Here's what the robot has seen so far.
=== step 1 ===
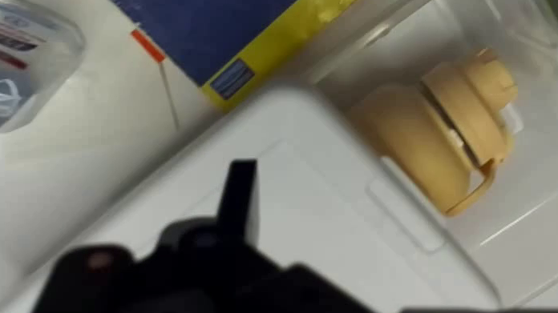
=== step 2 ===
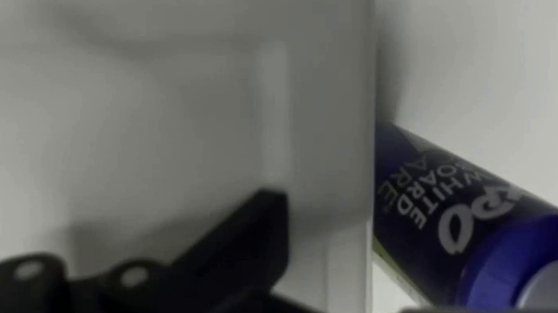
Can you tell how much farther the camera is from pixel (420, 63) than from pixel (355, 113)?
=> 0.15 meters
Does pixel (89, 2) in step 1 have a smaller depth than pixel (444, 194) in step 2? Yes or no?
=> no
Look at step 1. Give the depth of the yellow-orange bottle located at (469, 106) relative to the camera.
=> 0.34 meters
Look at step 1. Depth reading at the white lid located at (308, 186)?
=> 0.30 meters
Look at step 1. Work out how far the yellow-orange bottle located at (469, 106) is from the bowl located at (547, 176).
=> 0.15 meters
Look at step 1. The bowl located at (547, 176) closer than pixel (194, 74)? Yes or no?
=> no
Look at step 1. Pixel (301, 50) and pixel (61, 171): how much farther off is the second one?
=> 0.07 meters
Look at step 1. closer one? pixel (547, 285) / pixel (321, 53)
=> pixel (321, 53)
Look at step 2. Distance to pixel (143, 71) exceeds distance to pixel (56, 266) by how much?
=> 0.02 meters
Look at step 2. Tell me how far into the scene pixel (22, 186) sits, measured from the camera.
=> 0.13 meters
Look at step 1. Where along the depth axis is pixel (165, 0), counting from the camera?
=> 0.34 meters
